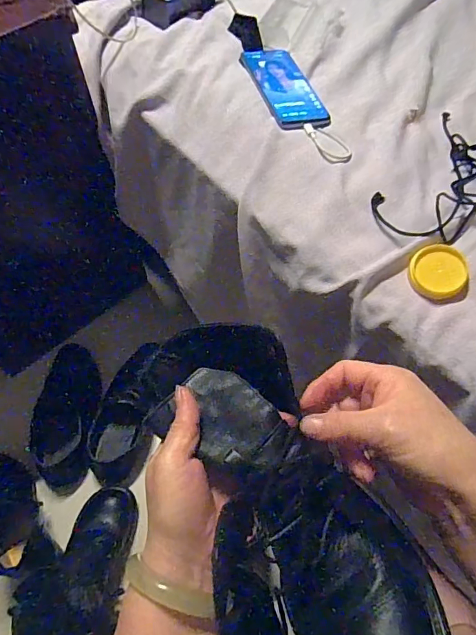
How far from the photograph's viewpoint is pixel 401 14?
2.261ft

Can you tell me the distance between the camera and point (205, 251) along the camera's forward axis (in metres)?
0.65

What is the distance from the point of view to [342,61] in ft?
2.02

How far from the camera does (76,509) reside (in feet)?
2.49

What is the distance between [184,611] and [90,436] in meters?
0.58

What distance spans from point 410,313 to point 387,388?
18.6 centimetres

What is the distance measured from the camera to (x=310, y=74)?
59.9 centimetres

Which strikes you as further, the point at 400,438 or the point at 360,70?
the point at 360,70

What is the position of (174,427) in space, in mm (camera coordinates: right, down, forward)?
(-45, 77, 305)

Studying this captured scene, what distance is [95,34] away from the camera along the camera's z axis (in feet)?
2.00

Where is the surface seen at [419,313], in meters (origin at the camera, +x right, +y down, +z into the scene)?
(0.184, -0.004, 0.438)

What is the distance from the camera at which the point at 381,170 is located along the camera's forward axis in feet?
1.66

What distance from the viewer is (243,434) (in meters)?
0.31

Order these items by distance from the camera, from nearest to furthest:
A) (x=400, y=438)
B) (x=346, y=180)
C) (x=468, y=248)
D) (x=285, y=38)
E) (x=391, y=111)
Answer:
(x=400, y=438) < (x=468, y=248) < (x=346, y=180) < (x=391, y=111) < (x=285, y=38)

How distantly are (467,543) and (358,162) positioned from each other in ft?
1.35

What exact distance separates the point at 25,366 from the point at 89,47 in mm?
547

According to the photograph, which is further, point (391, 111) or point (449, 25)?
point (449, 25)

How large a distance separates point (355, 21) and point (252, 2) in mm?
164

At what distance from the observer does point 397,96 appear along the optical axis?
0.57 m

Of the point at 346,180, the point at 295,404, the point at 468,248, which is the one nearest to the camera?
the point at 295,404

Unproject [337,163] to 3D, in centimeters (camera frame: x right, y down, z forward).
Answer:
(11.7, -18.1, 51.1)

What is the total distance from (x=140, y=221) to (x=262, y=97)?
29.1 centimetres

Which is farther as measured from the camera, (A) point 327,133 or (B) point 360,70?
(B) point 360,70
